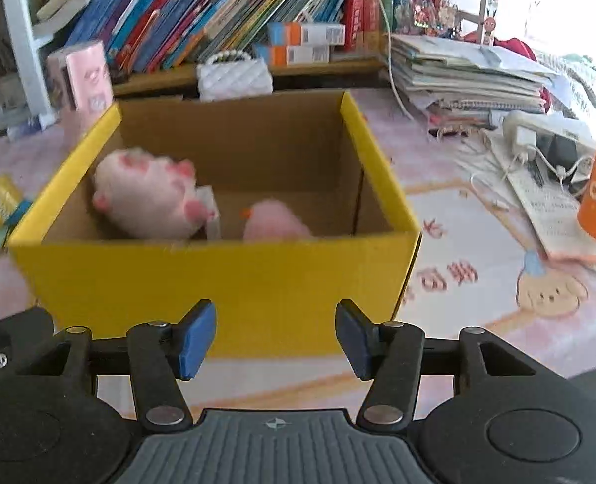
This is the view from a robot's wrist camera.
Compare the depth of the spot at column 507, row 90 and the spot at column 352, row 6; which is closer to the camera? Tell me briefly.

Should be the spot at column 507, row 90.

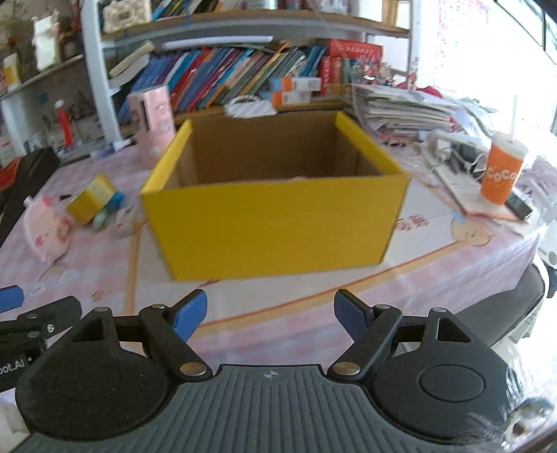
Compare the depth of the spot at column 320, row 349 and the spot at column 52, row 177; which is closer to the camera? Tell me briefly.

Should be the spot at column 320, row 349.

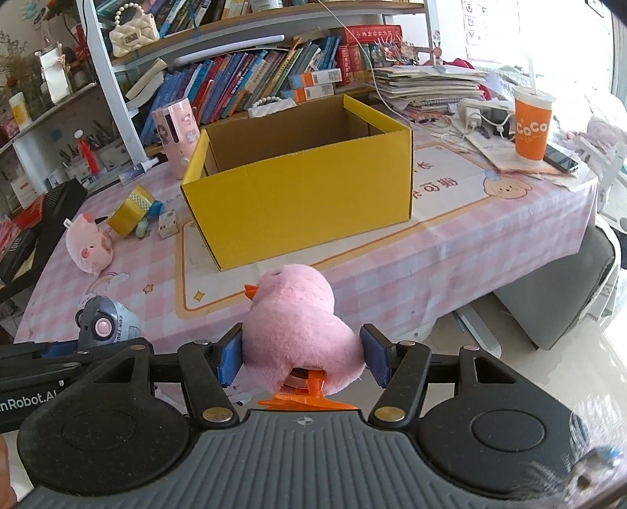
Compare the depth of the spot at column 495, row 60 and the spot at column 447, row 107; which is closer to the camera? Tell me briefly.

Should be the spot at column 447, row 107.

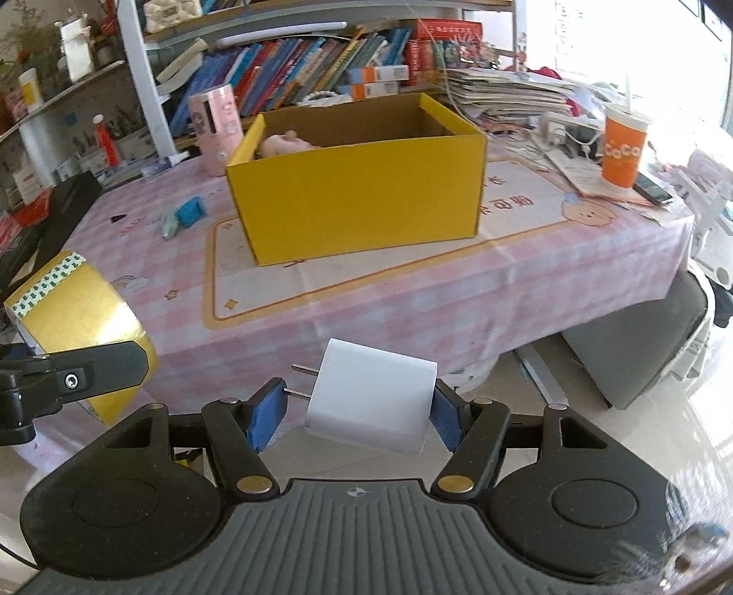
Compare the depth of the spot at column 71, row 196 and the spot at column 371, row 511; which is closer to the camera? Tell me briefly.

Should be the spot at column 371, row 511.

